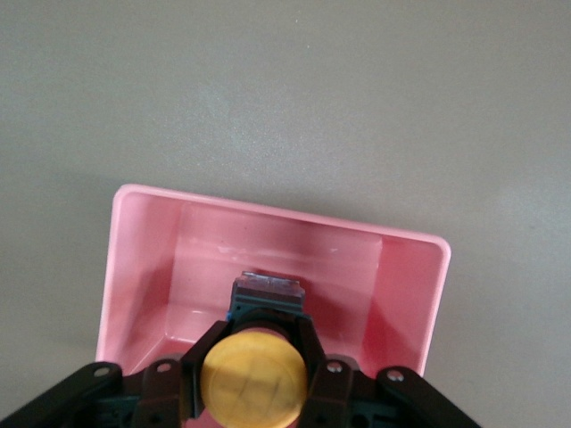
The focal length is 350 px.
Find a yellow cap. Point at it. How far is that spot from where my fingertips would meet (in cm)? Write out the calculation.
Where the fingertips would meet: at (265, 341), depth ≈ 16.4 cm
Yellow cap: at (252, 374), depth ≈ 11.8 cm
Ahead = object depth - fingertip depth = 11.8 - 16.4 = -4.6 cm
Right of the fingertips ≈ -0.1 cm
Down from the fingertips ≈ -0.5 cm
Distance = sqrt(ahead^2 + right^2 + down^2) = sqrt((-4.6)^2 + (-0.1)^2 + (-0.5)^2) = 4.6 cm
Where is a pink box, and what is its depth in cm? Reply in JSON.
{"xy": [371, 278], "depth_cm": 21.7}
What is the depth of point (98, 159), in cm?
21.0
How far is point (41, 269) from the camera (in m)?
0.216
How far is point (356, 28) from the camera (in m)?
0.204
